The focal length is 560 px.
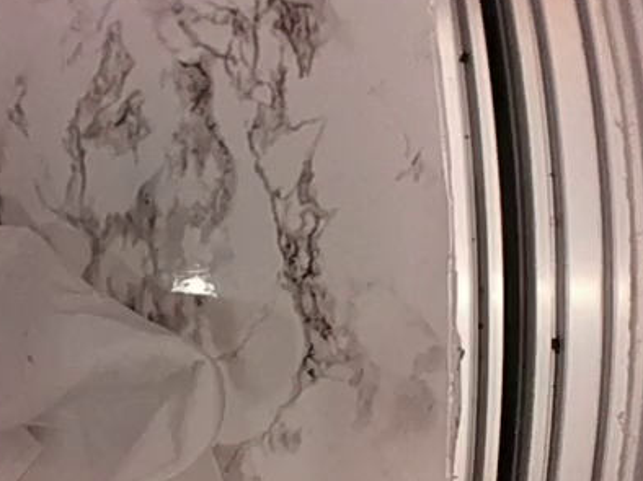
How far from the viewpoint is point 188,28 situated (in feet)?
0.832

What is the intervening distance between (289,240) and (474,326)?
9.7 centimetres

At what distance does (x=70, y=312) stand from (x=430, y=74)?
20.4 cm

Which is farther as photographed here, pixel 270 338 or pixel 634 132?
pixel 634 132

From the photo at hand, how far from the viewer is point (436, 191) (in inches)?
9.96

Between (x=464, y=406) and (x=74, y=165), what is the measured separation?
0.731 feet

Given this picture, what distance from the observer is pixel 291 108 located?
0.829 ft

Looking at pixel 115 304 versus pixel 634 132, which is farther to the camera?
pixel 634 132

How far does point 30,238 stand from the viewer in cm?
24.6

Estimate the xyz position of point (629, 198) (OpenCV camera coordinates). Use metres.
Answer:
(0.165, -0.025, 0.268)

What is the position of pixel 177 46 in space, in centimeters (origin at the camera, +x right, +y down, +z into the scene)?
(-6.8, -9.5, 25.3)

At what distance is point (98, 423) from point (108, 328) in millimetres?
46

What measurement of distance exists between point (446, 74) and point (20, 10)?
22.6cm

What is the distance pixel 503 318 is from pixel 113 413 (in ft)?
0.635

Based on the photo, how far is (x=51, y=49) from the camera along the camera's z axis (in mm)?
253

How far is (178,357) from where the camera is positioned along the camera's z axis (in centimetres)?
24.4

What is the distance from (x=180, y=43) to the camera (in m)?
0.253

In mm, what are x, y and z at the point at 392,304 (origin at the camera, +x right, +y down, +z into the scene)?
(32, 29, 250)

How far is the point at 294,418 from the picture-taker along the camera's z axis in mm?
246

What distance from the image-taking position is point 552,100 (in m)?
0.270
